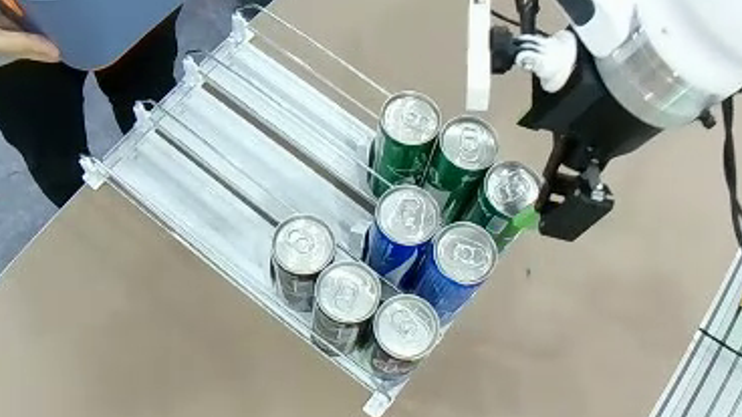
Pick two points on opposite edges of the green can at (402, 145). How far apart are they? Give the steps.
Real size ≈ 4.8 cm
Opposite edges: (376, 138), (430, 153)
Size in pixels = sqrt((430 - 376)^2 + (153 - 138)^2) = 56 px
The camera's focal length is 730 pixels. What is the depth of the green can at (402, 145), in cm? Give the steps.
Distance from the camera = focal length * real size / size in pixels = 730 * 4.8 / 56 = 62.6 cm
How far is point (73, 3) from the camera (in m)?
0.461
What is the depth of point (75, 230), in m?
0.696
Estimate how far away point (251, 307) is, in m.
0.683
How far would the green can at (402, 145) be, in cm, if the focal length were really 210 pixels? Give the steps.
Distance from the camera = focal length * real size / size in pixels = 210 * 4.8 / 56 = 18.0 cm
